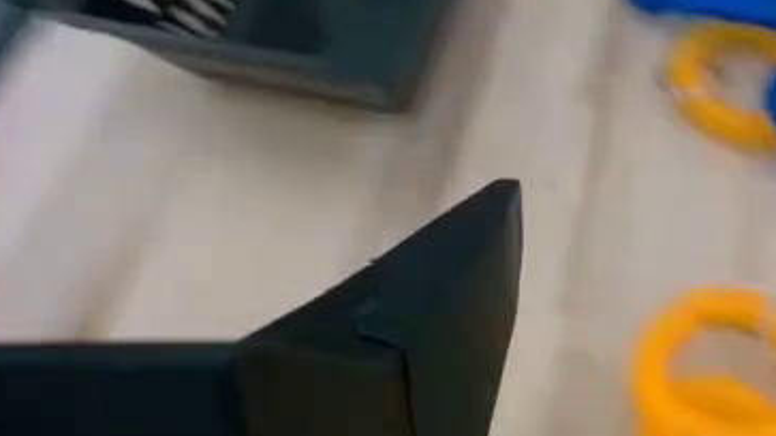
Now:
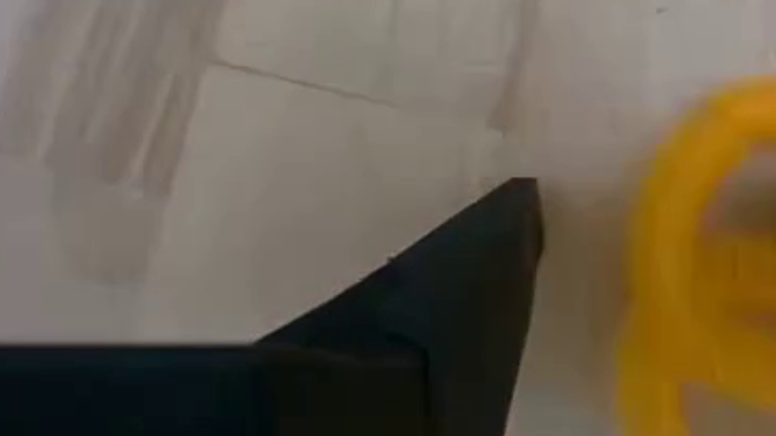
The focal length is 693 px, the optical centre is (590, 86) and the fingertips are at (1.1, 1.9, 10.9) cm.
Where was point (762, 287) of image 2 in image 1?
[713, 399]
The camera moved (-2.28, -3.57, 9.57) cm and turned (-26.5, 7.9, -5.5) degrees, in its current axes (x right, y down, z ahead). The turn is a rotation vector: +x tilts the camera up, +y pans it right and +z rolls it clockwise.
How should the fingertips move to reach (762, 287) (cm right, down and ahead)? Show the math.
Same point in image 1: (713, 399)
Lens distortion: small
With the camera's turn undone = (713, 399) rotated by (26.5, -7.9, 5.5) degrees = (595, 63)
Shift in y = 63 - 287 = -224 px
Pixels from centre = 63 - 86 = -23 px
Depth = (focal length * move down - pixels from centre * move ahead) / shift = (693 * (-3.57) - (-23) * 9.57) / (-224) = (-2474.01 - (-220.11)) / (-224) = -2253.9 / (-224) = 10.1 cm
Right of the camera = (x - centre x) * depth / focal length = (762 - 590) * 10.1 / 693 = 2.5 cm
Down from the camera = (y - centre y) * depth / focal length = (287 - 86) * 10.1 / 693 = 2.9 cm
From the fingertips = (right, down, depth) - fingertips = (2.5, 2.9, 10.1) - (1.1, 1.9, 10.9) = (1.4, 1.0, -0.8) cm
Would the fingertips close on that exact spot? yes
